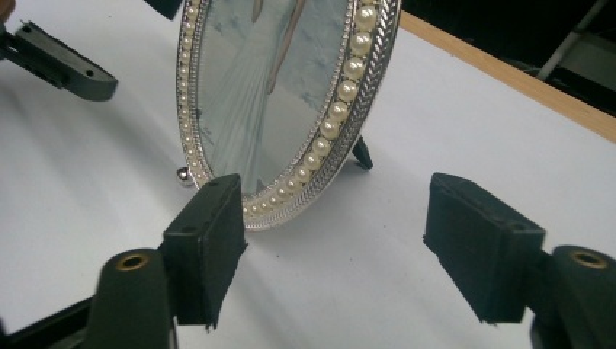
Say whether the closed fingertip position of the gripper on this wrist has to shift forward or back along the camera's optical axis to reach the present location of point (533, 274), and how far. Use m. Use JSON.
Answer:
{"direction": "back", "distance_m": 0.046}

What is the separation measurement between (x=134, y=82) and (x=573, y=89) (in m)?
1.78

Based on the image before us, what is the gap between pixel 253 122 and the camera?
161 millimetres

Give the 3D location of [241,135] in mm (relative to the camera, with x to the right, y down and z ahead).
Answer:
(-35, -20, 167)

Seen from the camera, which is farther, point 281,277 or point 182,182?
point 182,182

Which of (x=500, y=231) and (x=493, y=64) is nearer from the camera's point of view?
(x=500, y=231)

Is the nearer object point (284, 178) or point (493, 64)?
point (284, 178)

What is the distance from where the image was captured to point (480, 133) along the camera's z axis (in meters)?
0.28

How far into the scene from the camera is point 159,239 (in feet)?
0.59

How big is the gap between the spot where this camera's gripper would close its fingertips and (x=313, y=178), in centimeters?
2.0

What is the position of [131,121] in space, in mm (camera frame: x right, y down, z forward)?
(-131, -39, 234)

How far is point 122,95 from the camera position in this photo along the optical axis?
0.821 ft

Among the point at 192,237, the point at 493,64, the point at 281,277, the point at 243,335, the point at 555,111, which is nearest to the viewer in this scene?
the point at 192,237

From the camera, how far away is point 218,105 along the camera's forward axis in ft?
0.58

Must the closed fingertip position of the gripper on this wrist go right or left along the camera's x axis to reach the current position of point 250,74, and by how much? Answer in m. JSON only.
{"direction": "left", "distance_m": 0.038}

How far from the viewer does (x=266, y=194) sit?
0.490ft

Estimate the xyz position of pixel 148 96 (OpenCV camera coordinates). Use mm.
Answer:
(-128, -63, 254)

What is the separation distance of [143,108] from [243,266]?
154 mm

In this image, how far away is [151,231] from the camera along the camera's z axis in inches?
7.14

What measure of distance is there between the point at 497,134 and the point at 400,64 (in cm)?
12.2

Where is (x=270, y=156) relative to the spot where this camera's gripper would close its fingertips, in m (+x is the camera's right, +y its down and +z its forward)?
(-0.026, -0.015, 0.041)

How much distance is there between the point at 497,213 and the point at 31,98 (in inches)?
12.06

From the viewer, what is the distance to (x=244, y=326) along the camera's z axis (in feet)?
0.51

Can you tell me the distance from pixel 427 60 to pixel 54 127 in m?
0.35

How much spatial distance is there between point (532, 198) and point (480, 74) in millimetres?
169

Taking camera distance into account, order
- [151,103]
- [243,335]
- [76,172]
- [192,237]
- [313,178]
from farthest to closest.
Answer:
[151,103] → [76,172] → [243,335] → [313,178] → [192,237]

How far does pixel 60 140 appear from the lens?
0.701ft
